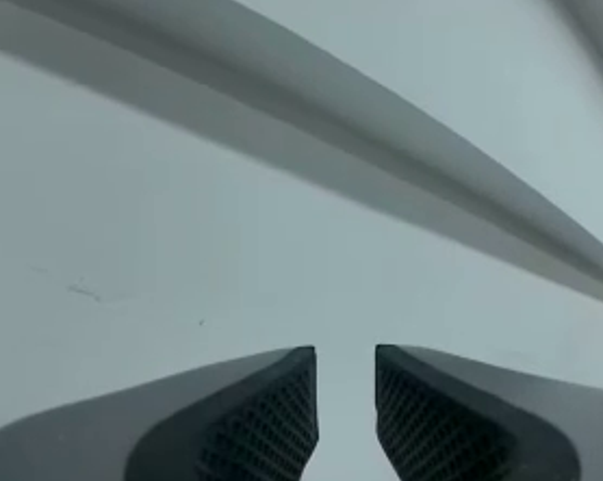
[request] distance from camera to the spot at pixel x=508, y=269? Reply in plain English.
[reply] Estimated at 33.4 inches.
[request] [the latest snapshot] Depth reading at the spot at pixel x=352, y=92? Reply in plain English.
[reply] That's 20.9 inches.
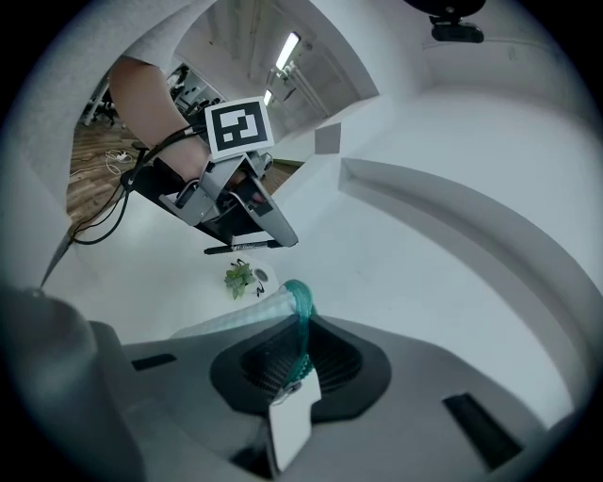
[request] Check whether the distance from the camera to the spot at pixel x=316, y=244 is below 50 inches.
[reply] yes
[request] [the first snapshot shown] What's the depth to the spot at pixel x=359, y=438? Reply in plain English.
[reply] 23.3 inches, roughly.
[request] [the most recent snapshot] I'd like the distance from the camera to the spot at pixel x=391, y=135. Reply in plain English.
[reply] 24.8 inches.
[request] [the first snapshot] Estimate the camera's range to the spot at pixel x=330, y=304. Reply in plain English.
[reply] Approximately 23.5 inches.
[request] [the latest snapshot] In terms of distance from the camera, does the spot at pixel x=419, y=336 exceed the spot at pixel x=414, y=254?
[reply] no
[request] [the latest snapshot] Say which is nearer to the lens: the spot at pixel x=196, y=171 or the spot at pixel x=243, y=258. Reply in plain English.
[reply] It's the spot at pixel x=196, y=171.
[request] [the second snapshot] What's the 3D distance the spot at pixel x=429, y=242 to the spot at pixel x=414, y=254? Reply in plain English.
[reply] About 2.8 inches.
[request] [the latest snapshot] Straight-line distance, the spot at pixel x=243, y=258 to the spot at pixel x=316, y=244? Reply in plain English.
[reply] 16.0 inches
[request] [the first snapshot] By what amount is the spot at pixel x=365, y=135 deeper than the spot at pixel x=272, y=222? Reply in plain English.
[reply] Estimated 3.8 inches.
